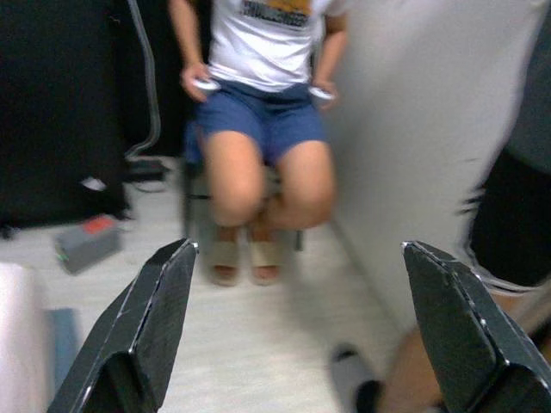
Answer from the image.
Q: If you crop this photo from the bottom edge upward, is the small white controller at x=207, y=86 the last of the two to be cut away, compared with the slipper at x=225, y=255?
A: yes
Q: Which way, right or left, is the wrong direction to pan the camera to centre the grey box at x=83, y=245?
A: right
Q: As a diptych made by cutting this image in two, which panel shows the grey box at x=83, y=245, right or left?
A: left
